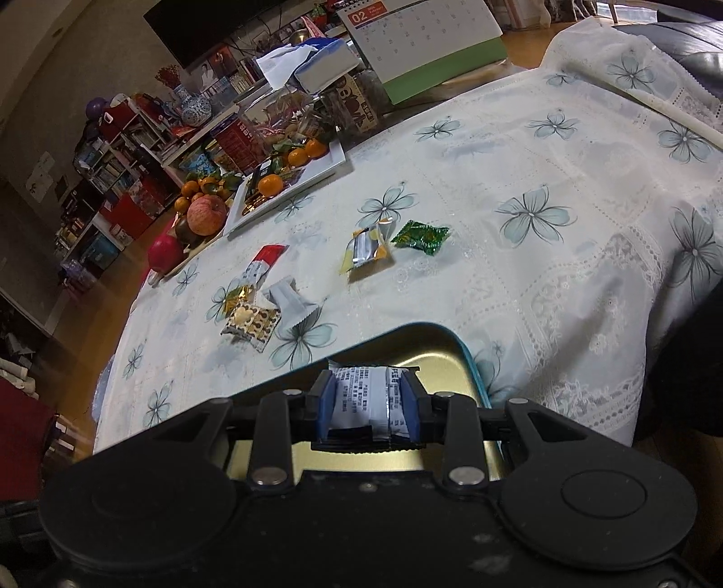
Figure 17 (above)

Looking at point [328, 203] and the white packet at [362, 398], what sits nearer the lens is the white packet at [362, 398].
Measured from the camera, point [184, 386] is 37.3 centimeters away.
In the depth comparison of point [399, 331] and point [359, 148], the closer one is point [399, 331].
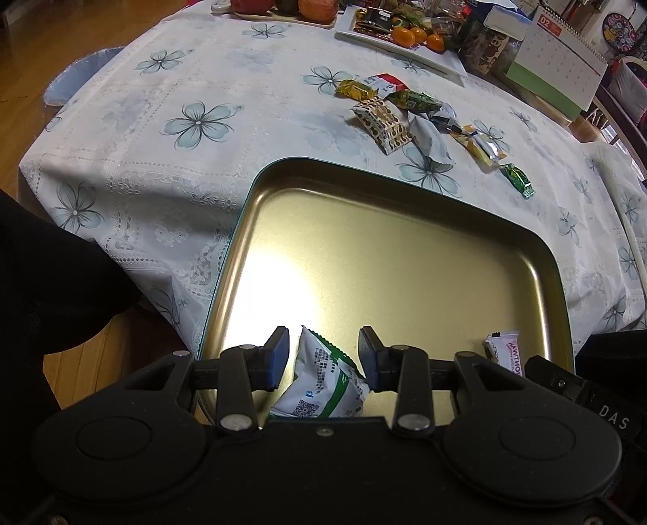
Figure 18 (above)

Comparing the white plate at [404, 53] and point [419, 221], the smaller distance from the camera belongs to point [419, 221].
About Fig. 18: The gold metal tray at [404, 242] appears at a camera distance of 25.6 centimeters.
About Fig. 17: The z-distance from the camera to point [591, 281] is 21.2 centimeters.
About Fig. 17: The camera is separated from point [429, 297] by 28.4 centimeters.
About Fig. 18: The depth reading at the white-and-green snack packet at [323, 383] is 16.3 centimeters.
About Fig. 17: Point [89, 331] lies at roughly 209.8 centimeters from the camera.
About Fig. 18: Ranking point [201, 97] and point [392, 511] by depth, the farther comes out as point [201, 97].
